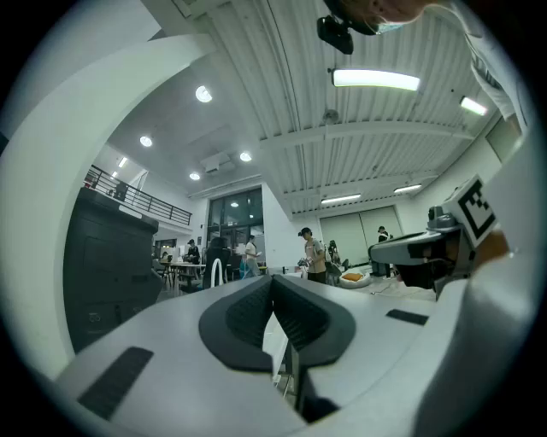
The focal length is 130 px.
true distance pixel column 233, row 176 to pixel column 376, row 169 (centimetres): 563
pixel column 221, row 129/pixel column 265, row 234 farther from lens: pixel column 265, row 234
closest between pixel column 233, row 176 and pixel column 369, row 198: pixel column 369, row 198
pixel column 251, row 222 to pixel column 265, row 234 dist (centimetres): 105
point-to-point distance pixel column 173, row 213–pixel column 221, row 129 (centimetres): 460
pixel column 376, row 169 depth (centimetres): 267
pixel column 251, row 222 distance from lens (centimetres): 602
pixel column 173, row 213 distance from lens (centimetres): 551
